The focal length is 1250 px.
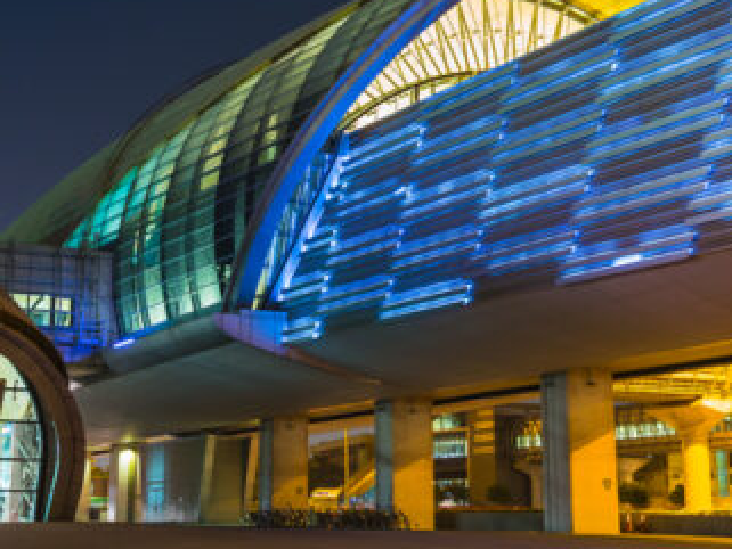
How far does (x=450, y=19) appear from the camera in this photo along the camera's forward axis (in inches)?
1815

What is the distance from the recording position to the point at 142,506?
2681 inches

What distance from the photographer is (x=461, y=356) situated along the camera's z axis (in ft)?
126

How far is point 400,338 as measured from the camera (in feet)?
124

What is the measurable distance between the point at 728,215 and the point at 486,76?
35.9 ft

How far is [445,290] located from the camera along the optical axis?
113 ft

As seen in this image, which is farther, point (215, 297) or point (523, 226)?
point (215, 297)

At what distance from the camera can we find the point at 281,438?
176 ft

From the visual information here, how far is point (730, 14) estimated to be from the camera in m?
27.1

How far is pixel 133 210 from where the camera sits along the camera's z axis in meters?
58.3

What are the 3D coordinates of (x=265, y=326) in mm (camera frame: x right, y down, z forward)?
(-3337, 1716, 42753)

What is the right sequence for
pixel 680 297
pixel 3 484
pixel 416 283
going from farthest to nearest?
1. pixel 3 484
2. pixel 416 283
3. pixel 680 297

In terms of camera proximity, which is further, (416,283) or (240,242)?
(240,242)

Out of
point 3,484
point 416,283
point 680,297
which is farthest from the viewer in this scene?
point 3,484

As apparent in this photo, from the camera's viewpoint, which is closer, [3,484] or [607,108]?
[607,108]

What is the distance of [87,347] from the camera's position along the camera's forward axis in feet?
194

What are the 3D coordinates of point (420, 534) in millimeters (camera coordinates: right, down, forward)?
(1604, 7392, 36732)

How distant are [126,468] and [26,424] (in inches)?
1129

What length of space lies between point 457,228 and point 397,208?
3.68m

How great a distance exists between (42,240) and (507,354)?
4200cm

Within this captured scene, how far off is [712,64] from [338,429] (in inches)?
1559

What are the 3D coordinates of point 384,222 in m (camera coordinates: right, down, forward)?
(0.57, -1.61, 38.20)

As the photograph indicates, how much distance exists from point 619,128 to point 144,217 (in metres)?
31.2
